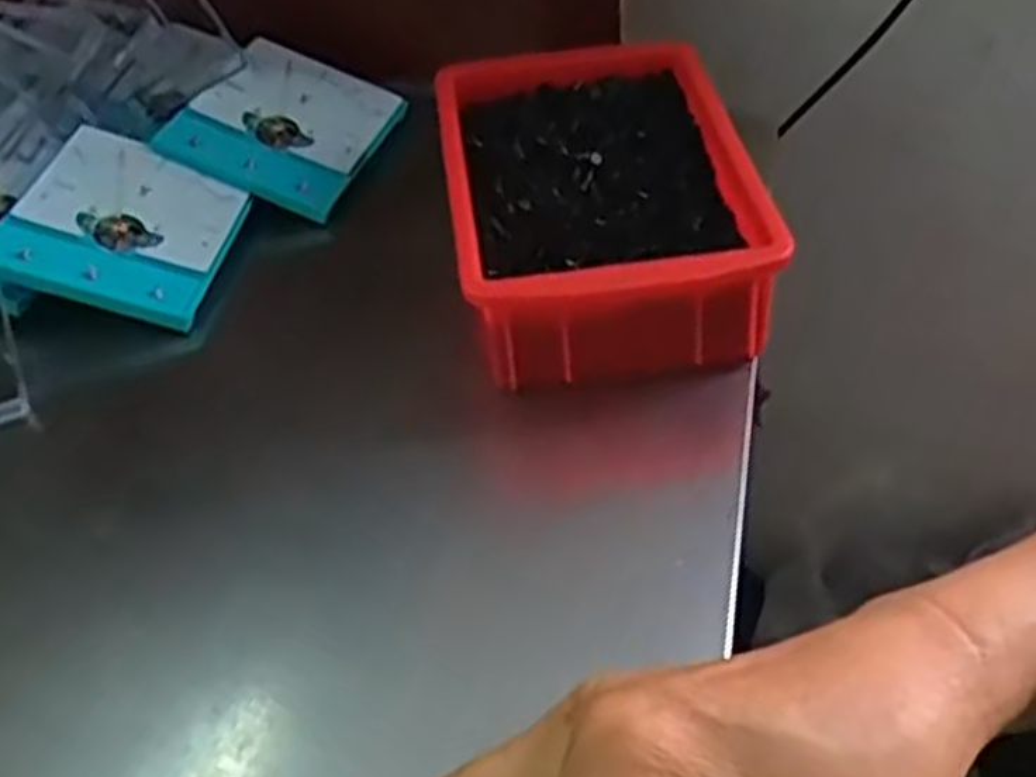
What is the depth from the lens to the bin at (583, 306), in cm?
53.2
